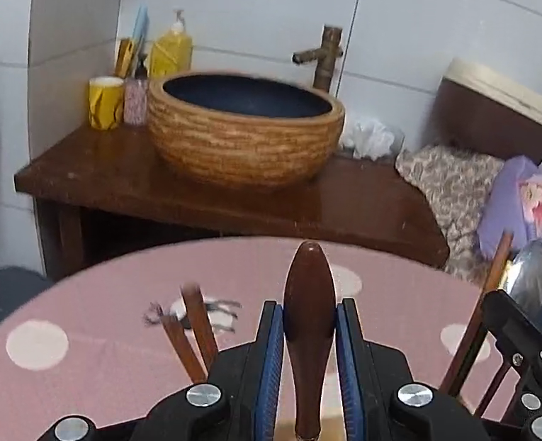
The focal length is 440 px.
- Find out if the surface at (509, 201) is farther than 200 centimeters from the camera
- no
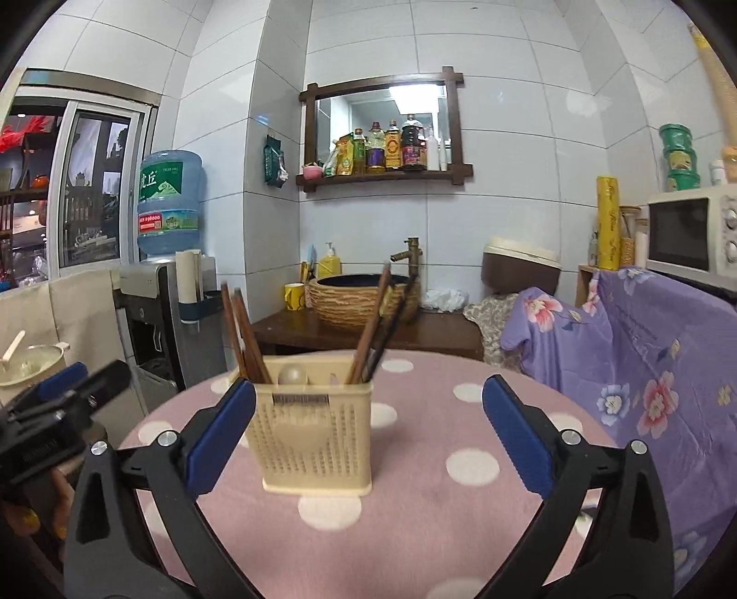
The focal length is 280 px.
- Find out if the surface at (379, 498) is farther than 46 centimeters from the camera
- no
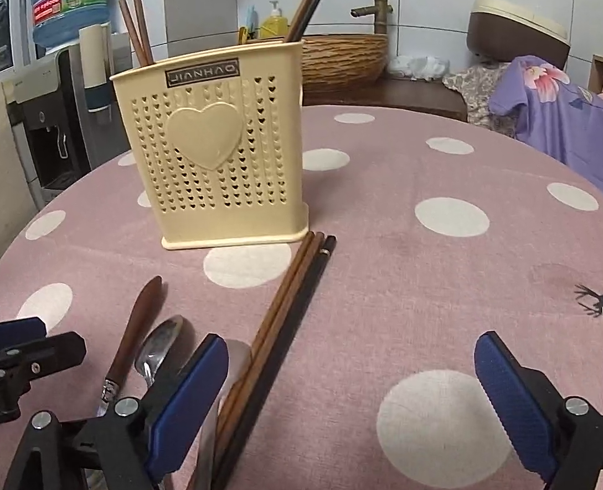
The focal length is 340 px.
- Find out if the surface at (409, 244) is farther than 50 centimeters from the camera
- no
